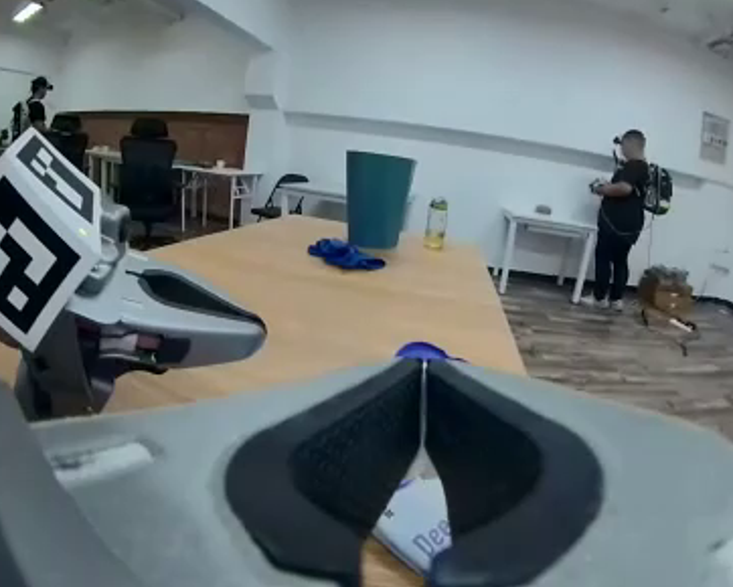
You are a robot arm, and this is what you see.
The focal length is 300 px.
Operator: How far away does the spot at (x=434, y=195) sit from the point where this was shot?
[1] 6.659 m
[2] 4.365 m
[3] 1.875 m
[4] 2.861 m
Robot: [4]
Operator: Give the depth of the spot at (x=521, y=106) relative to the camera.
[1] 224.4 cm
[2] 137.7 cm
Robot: [1]
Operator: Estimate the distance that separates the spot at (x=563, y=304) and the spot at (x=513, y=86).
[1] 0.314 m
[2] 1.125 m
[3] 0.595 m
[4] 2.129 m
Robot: [4]
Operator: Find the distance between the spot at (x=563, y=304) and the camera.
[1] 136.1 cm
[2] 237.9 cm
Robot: [2]
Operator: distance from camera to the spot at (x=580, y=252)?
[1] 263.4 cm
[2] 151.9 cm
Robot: [1]
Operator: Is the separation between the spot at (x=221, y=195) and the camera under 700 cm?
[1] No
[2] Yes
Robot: [2]
